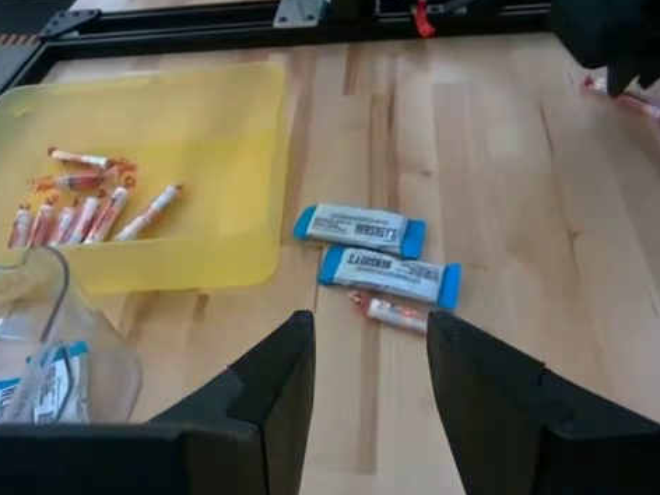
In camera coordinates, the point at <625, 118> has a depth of 15.1 inches.
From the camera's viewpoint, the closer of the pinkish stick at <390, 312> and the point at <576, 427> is the point at <576, 427>.
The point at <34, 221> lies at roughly 14.9 inches from the camera.
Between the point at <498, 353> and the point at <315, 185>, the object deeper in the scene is the point at <315, 185>.
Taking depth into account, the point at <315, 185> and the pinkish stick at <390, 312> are 5.5 inches apart.
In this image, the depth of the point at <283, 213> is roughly 14.3 inches.
